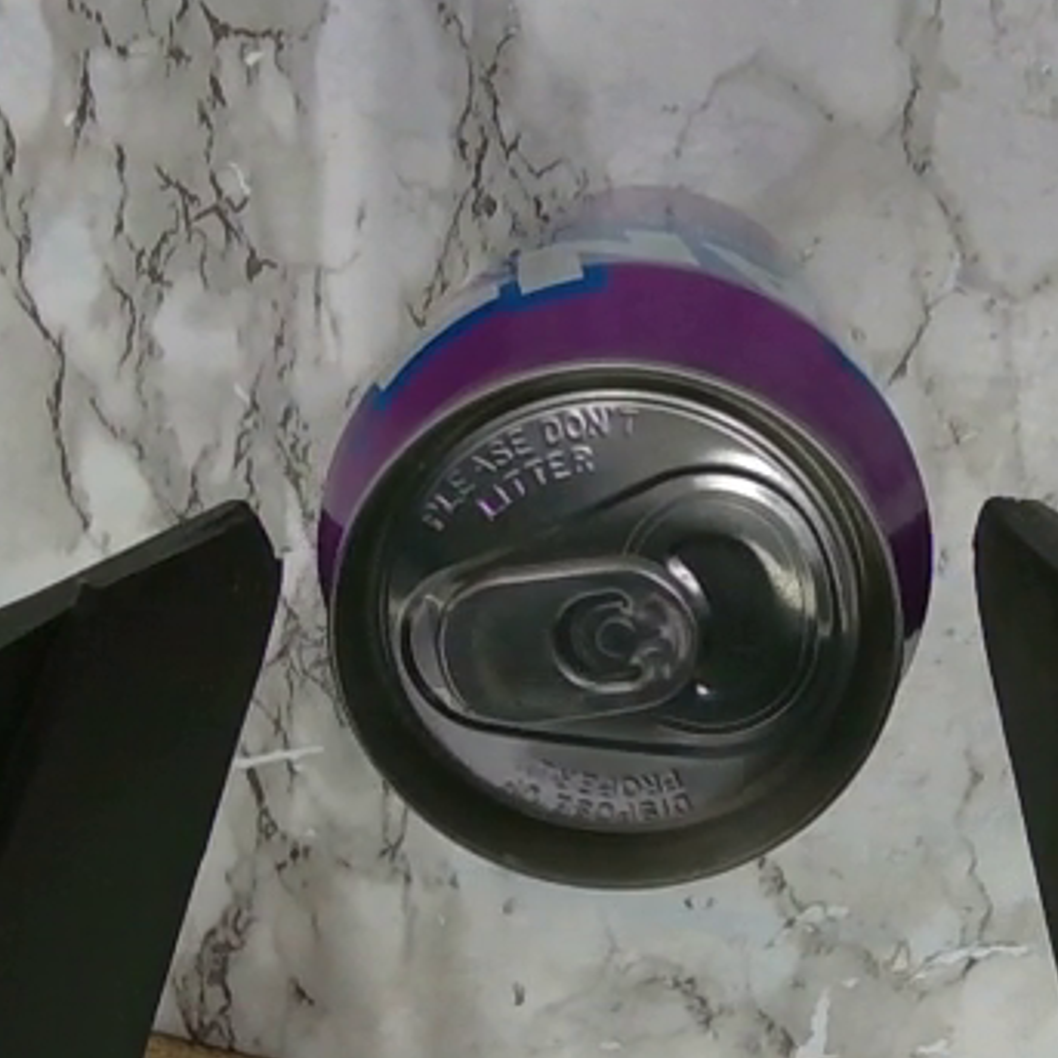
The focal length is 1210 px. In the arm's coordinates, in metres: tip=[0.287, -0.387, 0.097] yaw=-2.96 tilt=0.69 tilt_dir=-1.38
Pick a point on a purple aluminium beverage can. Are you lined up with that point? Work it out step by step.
Purple aluminium beverage can: pixel (624, 516)
Where the gripper would land, going straight down: (622, 527)
Offset right in the picture ≈ 0.002 m
Offset up in the picture ≈ 0.013 m
Picture right, in the arm's axes = (cos(yaw), sin(yaw)) = (cos(-2.96), sin(-2.96)) = (-0.984, -0.181)
Picture up, in the arm's axes = (-sin(yaw), cos(yaw)) = (0.181, -0.984)
Move = offset right · picture right + offset up · picture up = 0.002 · (-0.984, -0.181) + 0.013 · (0.181, -0.984) = (0.000, -0.013) m
Goal = tip + move = (0.287, -0.387) + (0.000, -0.013) = (0.287, -0.400) m
Distance to move = √(0.000² + (-0.013)²) = 0.013 m
Lined up (within 0.02 m)? 0.013 < 0.02, so yes
